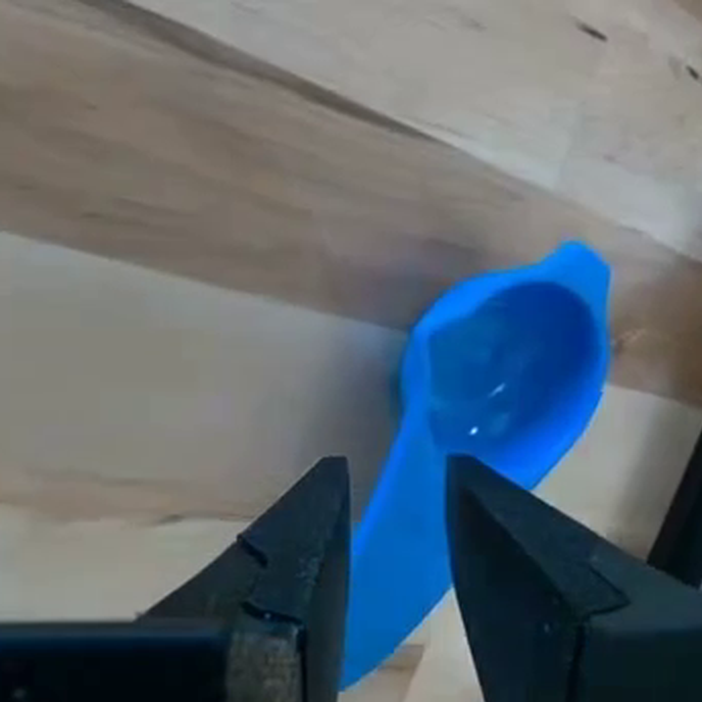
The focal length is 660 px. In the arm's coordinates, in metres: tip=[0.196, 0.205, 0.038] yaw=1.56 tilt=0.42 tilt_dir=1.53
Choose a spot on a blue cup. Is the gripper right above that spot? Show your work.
Blue cup: pixel (507, 349)
Going straight down, the gripper lands at: (294, 373)
Offset right in the picture ≈ 0.053 m
Offset up in the picture ≈ 0.002 m
Picture right, in the arm's axes = (cos(yaw), sin(yaw)) = (cos(1.56), sin(1.56)) = (0.011, 1.000)
Picture up, in the arm's axes = (-sin(yaw), cos(yaw)) = (-1.000, 0.011)
Move = offset right × picture right + offset up × picture up = 0.053 × (0.011, 1.000) + 0.002 × (-1.000, 0.011) = (-0.001, 0.053) m
New position = tip + move = (0.196, 0.205) + (-0.001, 0.053) = (0.195, 0.258) m
Distance to move = √((-0.001)² + 0.053²) = 0.053 m
Lined up (within 0.02 m)? 0.053 ≥ 0.02, so no
